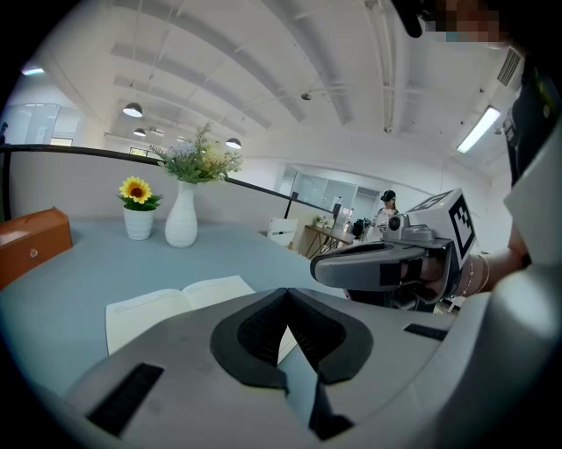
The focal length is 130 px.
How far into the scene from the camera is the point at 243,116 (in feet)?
12.23

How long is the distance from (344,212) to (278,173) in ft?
8.49

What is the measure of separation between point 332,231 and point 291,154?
3.11m

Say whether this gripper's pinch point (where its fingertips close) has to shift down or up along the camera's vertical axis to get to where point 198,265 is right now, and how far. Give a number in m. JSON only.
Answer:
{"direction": "down", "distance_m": 0.057}

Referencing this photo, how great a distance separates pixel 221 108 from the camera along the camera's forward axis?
11.017 feet

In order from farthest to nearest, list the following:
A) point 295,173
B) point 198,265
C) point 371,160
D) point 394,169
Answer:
point 295,173 → point 371,160 → point 394,169 → point 198,265

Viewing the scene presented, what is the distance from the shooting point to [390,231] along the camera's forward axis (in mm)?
143

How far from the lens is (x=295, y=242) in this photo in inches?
63.24

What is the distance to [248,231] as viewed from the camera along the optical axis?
2.370 ft

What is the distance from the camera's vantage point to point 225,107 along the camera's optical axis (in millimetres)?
3317

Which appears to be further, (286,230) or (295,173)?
(295,173)

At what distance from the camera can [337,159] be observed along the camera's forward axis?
3233 millimetres

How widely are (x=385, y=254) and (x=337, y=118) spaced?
431.0 cm

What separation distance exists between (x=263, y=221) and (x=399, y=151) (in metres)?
3.66

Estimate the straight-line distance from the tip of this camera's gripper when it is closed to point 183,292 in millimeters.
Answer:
242

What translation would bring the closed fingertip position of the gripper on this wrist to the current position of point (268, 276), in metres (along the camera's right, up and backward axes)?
(-0.053, -0.101, -0.259)

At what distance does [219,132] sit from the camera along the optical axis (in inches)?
174.20

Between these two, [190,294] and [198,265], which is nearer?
[190,294]

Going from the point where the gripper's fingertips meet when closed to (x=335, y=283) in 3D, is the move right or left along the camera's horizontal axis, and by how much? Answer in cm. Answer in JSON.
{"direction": "right", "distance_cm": 3.6}

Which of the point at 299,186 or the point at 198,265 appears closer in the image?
the point at 198,265

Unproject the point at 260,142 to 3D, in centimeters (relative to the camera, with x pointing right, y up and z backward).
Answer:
(-90.8, 314.8, -462.3)

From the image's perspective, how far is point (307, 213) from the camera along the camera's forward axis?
65.74 inches

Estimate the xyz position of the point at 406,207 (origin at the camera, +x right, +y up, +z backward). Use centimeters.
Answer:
(278.7, 37.3, -238.6)

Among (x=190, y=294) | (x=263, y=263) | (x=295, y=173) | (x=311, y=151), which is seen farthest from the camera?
(x=295, y=173)

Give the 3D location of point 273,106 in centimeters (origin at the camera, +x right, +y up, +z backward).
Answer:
(-31.0, 352.7, -321.1)

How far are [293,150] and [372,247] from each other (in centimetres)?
445.9

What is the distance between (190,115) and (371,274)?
6328 millimetres
